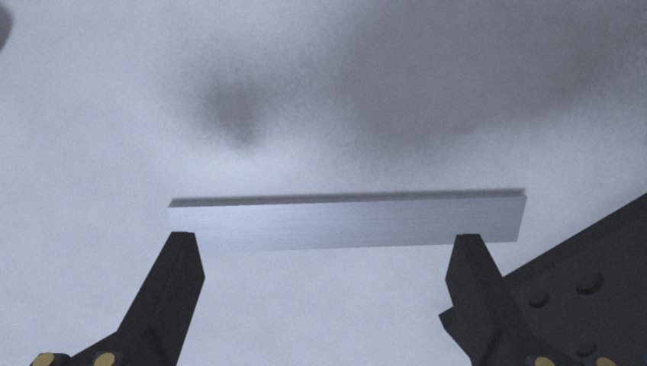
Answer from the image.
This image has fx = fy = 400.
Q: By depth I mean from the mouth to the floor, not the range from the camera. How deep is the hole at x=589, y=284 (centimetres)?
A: 0.5
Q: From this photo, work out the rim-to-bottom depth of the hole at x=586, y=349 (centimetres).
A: 0.3
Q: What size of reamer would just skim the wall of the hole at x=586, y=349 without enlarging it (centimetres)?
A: 1.5
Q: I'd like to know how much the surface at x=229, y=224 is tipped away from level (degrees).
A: 0
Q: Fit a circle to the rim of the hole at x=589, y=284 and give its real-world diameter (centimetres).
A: 1.8
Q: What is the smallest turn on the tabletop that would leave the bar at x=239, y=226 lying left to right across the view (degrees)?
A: 0
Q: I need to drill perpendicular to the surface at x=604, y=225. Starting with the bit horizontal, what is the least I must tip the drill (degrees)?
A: 0
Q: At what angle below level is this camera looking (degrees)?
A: 65
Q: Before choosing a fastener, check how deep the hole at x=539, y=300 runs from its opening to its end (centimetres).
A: 0.4
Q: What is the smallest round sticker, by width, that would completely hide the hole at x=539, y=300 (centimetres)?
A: 1.3
